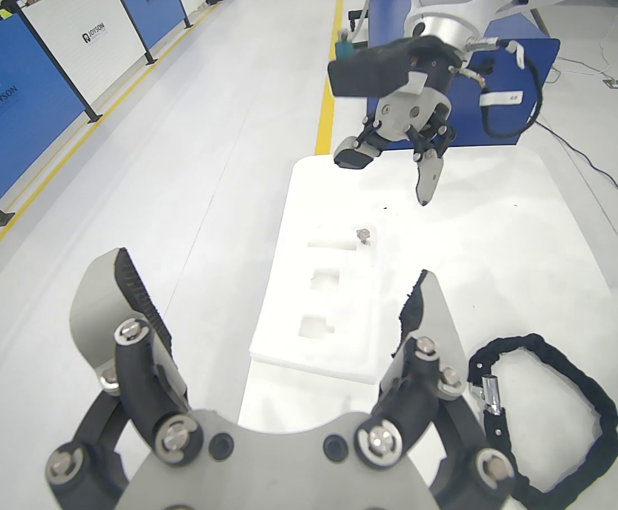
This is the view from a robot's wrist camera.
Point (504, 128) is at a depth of 73 cm.
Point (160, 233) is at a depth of 152 cm.
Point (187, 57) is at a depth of 323 cm.
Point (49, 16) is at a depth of 204 cm.
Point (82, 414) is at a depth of 98 cm.
